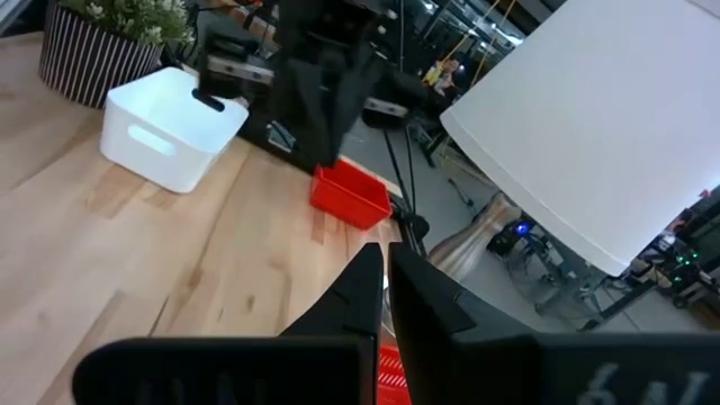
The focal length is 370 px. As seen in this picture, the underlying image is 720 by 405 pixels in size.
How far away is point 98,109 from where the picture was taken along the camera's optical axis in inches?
20.63

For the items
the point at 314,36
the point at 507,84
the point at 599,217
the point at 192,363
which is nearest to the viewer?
the point at 192,363

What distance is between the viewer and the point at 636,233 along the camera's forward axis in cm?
31.9

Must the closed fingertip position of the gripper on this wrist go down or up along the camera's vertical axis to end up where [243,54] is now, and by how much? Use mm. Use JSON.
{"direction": "up", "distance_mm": 125}

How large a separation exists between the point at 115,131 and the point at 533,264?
3711 millimetres

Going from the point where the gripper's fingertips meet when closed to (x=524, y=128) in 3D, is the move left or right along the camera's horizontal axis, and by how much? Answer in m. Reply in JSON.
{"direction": "right", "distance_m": 0.140}

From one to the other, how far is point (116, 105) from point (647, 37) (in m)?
0.529

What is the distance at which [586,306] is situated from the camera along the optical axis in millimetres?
3191

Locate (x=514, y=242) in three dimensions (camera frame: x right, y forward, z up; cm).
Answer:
(155.0, 362.2, -41.0)

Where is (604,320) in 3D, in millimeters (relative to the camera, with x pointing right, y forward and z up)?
(2168, 3198, -1047)

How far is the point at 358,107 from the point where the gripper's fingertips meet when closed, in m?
0.206

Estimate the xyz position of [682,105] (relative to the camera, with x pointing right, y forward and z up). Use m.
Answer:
(0.254, 0.285, 0.075)

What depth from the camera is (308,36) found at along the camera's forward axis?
0.282 metres

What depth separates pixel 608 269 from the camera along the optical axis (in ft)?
1.094

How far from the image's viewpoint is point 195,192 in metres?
0.510

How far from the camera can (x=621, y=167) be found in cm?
30.4

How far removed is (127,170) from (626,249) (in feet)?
1.836

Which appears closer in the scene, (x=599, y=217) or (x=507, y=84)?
(x=599, y=217)

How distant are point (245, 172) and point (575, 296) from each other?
3.351 metres

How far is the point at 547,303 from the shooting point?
3.155m

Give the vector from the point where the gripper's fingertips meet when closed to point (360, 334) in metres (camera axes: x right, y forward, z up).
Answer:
(-0.010, -0.051, -0.003)

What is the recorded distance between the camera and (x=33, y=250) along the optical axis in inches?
12.91

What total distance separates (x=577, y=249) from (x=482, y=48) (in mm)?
4374

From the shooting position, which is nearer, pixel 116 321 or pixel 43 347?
pixel 43 347

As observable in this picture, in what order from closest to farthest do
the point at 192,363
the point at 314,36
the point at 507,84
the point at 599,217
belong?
the point at 192,363 → the point at 314,36 → the point at 599,217 → the point at 507,84

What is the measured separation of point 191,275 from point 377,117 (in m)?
0.266
